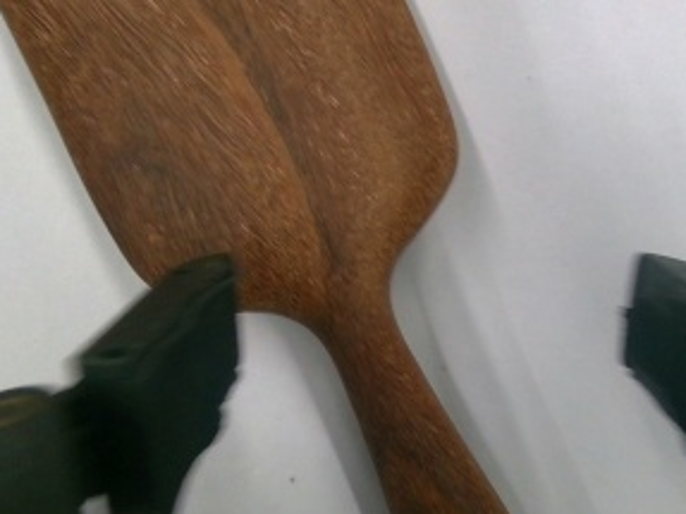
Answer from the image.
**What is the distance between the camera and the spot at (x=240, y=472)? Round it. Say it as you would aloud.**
fourteen centimetres

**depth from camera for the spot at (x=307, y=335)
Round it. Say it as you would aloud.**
fifteen centimetres

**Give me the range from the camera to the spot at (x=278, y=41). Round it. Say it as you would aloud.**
ten centimetres

